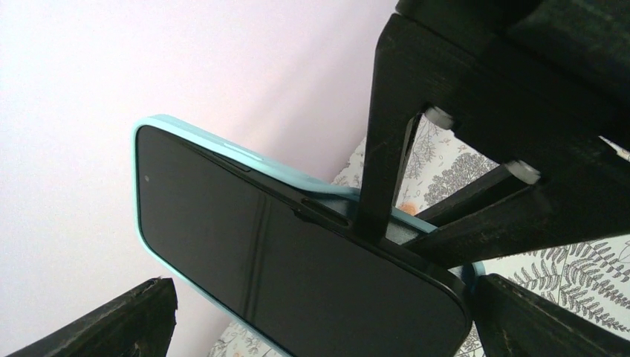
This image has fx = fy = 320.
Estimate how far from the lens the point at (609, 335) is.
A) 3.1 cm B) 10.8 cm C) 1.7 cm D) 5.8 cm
D
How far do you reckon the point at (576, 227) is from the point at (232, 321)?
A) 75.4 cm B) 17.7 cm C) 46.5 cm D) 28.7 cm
C
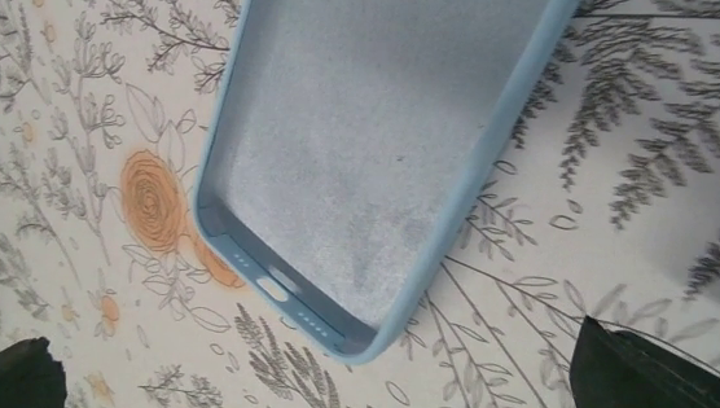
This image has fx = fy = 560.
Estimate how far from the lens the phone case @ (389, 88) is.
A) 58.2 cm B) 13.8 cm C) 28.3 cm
B
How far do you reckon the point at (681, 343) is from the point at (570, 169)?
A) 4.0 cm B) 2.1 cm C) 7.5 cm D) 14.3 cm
A
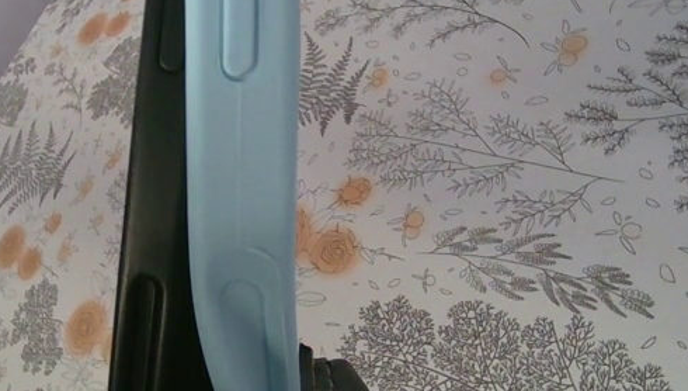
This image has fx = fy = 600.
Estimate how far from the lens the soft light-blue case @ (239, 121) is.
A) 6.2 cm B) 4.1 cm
A
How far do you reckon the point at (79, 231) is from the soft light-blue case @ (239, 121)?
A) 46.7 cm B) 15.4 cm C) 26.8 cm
A
